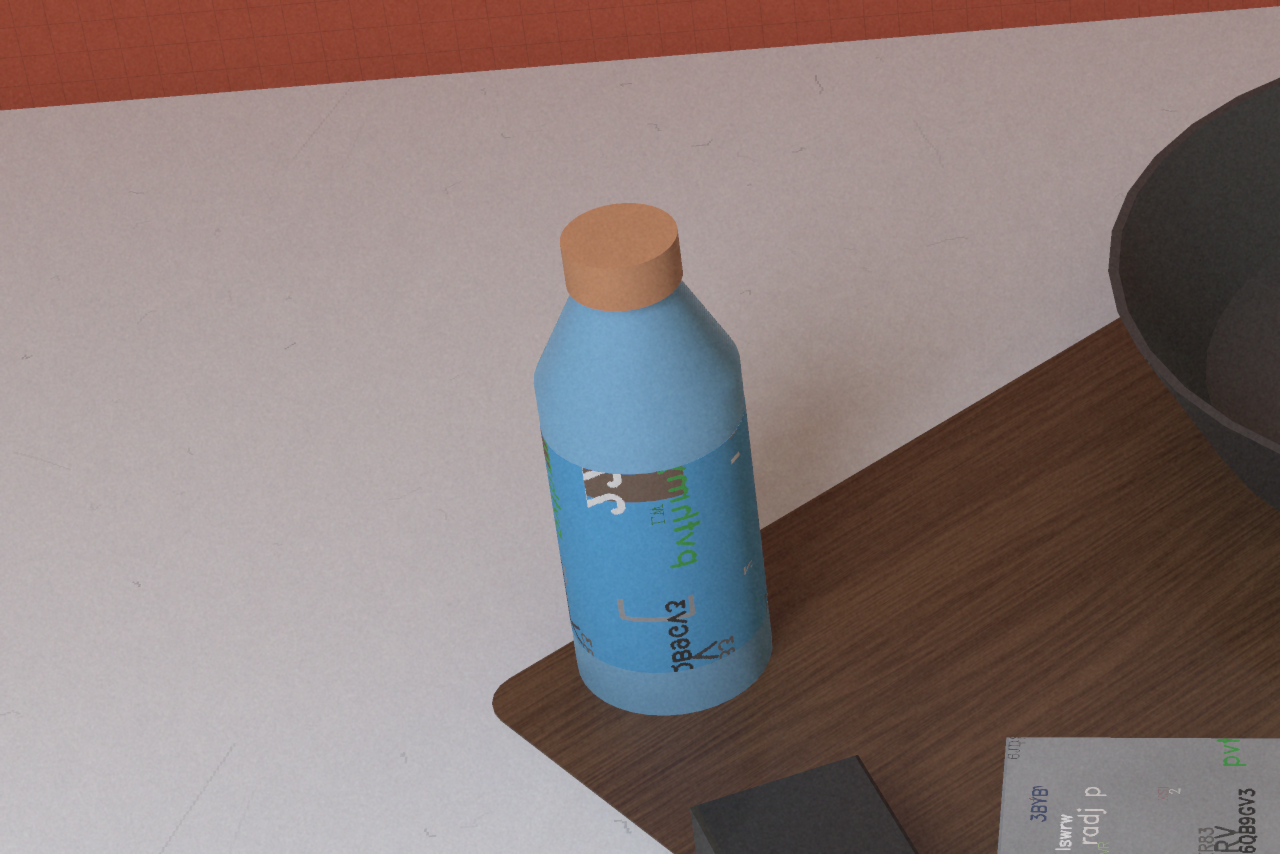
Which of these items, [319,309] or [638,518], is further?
[319,309]

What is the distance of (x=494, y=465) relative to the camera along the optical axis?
1.073m

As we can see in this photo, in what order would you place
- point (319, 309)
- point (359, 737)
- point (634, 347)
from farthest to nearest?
point (319, 309) > point (359, 737) > point (634, 347)

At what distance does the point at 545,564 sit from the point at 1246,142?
10.13 inches

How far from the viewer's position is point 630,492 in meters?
0.927

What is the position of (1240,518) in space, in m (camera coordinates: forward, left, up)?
(1.012, -0.168, -0.026)

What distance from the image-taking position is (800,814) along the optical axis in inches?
35.38

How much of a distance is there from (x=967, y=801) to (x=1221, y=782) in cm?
7.6

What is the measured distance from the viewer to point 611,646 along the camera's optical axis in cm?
96.2

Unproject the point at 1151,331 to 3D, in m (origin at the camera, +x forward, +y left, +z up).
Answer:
(1.033, -0.146, 0.027)

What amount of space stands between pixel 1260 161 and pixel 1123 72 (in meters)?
0.117

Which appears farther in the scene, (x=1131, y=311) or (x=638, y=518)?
(x=1131, y=311)

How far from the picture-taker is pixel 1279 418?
3.415ft

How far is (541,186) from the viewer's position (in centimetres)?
119.6

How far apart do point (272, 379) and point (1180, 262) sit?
28.1 cm

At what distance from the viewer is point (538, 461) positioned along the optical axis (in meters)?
1.072

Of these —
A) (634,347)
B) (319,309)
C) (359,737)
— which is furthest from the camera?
(319,309)

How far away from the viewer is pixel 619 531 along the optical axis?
936mm

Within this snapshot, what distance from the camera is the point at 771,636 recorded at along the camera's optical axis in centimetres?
99.0

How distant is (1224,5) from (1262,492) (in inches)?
19.27

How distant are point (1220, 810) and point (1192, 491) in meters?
0.168

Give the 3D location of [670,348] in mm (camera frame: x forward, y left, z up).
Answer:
(914, -8, 20)
